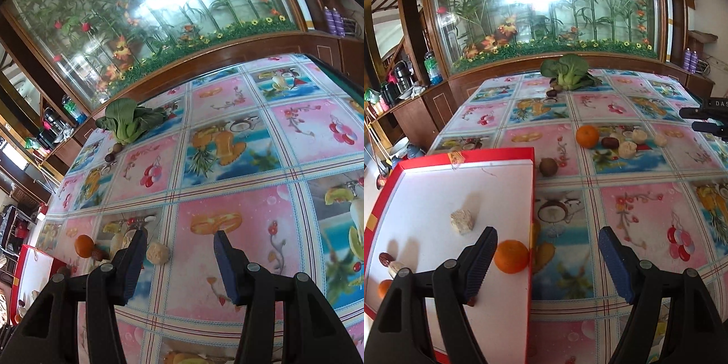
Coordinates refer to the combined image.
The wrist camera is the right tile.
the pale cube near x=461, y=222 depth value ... 15.9 centimetres
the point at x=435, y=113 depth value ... 109.8 centimetres
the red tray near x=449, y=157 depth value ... 22.5 centimetres
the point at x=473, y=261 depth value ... 7.5 centimetres
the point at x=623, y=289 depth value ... 6.5 centimetres
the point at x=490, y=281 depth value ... 13.4 centimetres
